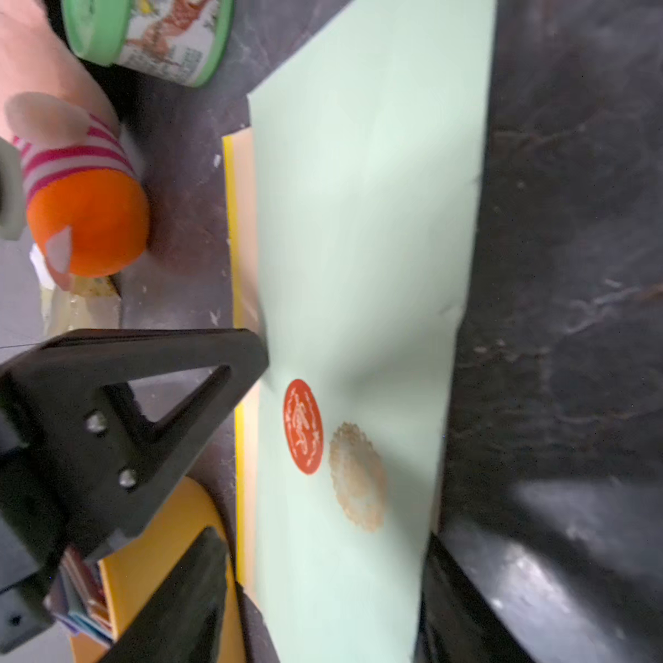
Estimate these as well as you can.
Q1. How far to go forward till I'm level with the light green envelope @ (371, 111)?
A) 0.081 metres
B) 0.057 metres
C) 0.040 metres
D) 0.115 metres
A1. B)

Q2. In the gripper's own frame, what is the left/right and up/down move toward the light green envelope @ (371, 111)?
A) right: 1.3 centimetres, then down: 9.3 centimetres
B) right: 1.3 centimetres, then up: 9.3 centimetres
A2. B)

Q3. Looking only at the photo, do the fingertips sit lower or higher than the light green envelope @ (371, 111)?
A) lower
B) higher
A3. A)

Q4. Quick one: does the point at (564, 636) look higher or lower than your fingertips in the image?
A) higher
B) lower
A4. B)

